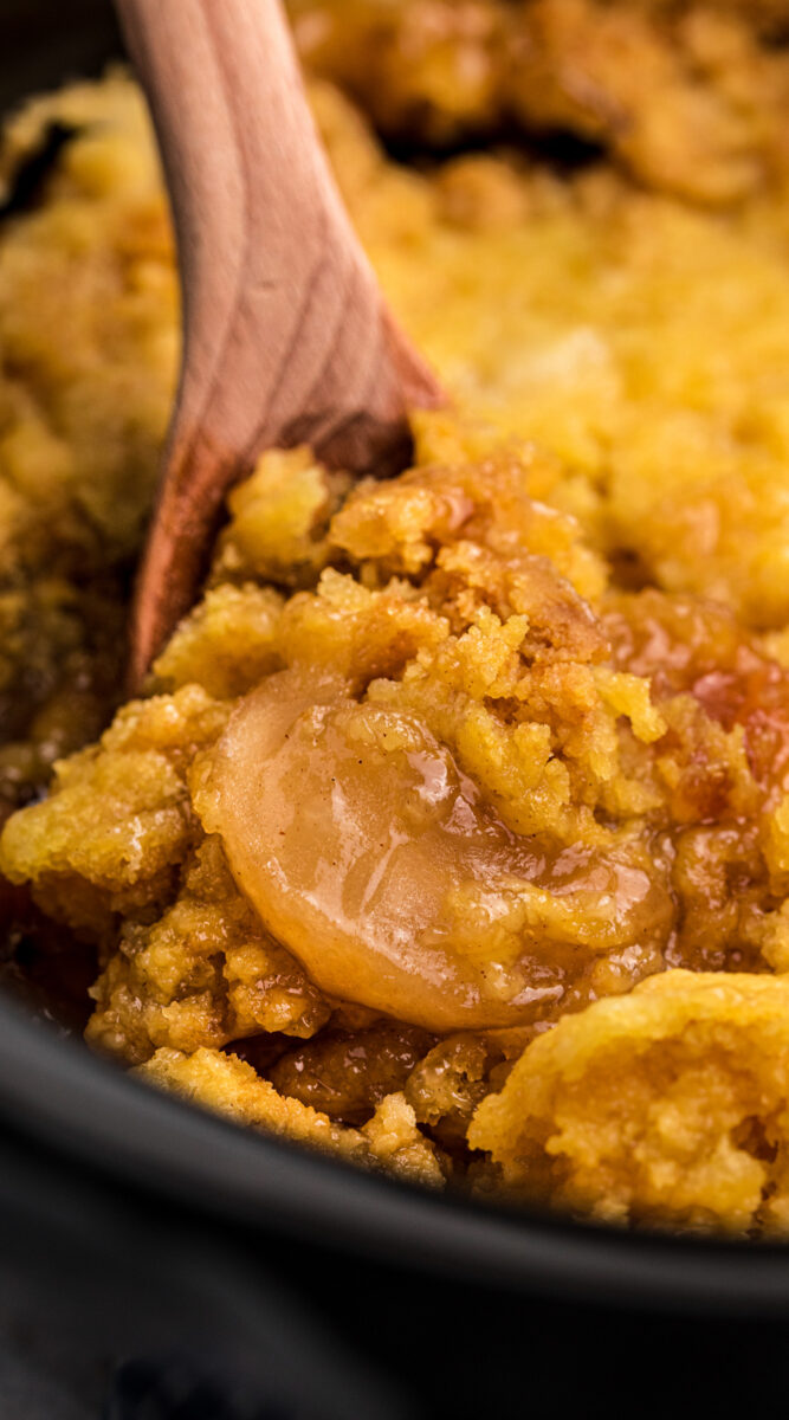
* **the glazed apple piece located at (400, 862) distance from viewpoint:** 0.233 metres
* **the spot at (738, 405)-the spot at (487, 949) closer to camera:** The spot at (487, 949)
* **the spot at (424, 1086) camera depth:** 0.231 metres
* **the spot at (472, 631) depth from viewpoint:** 0.241 metres
